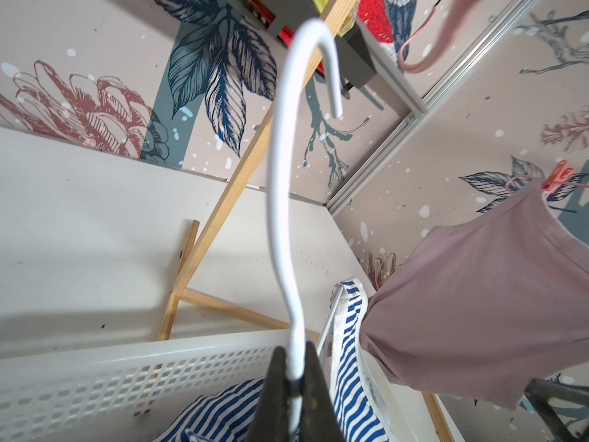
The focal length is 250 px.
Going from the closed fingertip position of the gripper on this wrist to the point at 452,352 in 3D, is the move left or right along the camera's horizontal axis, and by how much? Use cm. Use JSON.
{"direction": "right", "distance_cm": 26.0}

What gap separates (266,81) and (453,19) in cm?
47.5

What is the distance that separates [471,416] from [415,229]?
454 millimetres

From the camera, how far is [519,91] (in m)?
0.620

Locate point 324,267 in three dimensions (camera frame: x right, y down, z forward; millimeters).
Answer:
(79, 114, 665)

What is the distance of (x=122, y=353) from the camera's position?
194 millimetres

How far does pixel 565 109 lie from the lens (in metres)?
0.564

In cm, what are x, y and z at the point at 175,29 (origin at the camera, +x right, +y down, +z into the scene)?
(-20.5, -30.7, 41.2)

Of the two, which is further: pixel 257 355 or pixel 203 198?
pixel 203 198

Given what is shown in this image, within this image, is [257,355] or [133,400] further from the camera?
[257,355]

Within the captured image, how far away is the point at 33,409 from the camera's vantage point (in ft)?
0.560

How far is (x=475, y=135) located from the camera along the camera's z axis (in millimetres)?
678

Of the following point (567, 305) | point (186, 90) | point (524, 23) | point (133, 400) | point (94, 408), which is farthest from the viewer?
point (524, 23)

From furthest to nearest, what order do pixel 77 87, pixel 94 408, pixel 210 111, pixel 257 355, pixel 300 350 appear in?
pixel 210 111 → pixel 77 87 → pixel 257 355 → pixel 94 408 → pixel 300 350

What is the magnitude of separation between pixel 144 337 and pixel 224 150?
44.0cm

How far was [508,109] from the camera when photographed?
2.077ft

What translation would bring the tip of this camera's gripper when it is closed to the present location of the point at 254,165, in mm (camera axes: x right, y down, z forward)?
(-35, -97, 131)

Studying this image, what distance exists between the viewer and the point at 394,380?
445 millimetres

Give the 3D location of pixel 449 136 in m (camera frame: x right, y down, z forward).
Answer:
(0.442, -0.226, 0.720)

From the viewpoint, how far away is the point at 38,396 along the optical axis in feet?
0.548

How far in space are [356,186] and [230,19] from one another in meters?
0.623

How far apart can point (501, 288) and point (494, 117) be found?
1.490ft

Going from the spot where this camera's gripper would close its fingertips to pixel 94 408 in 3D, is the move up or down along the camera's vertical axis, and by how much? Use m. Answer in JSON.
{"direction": "down", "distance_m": 0.097}

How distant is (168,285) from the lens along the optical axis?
1.199 ft

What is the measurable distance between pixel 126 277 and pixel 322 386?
355 mm

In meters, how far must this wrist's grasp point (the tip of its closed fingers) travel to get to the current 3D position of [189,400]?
0.253

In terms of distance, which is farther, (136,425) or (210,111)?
(210,111)
